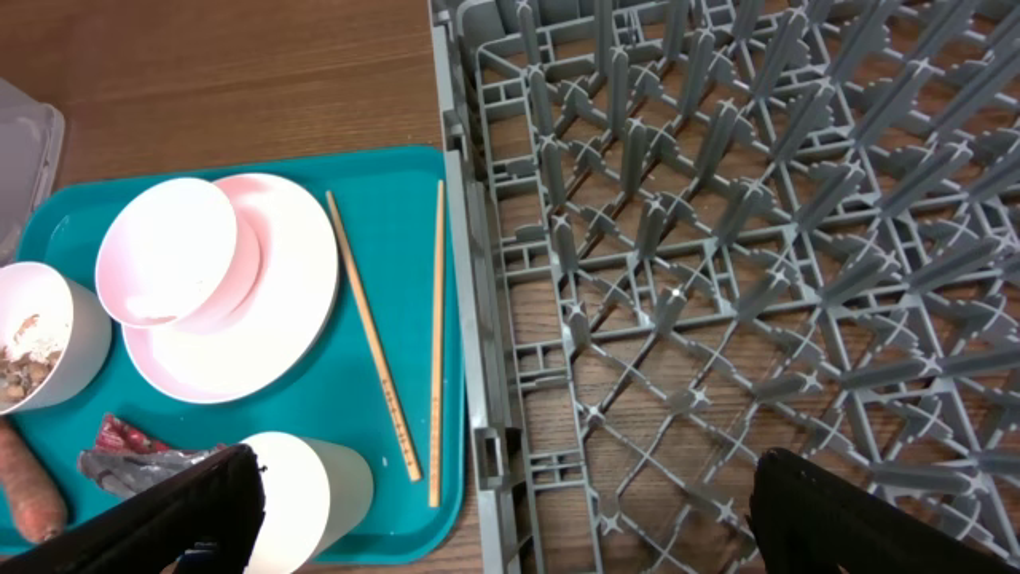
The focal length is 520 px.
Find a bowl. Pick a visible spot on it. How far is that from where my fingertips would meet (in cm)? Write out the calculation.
Where the fingertips would meet: pixel (504, 474), depth ≈ 9.5 cm
Bowl: pixel (179, 260), depth ≈ 43.4 cm
Forward = object depth - fingertip depth = 43.4 - 9.5 = 33.9 cm
Right of the fingertips ≈ -27.5 cm
Down from the fingertips ≈ -5.5 cm
Distance = sqrt(forward^2 + right^2 + down^2) = sqrt(33.9^2 + (-27.5)^2 + (-5.5)^2) = 44.0 cm
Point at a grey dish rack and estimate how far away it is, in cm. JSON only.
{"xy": [767, 238], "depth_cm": 34.7}
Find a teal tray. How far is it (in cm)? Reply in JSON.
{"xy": [316, 407], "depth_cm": 37.9}
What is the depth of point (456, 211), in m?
0.295
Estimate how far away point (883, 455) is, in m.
0.298
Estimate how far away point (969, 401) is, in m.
0.300
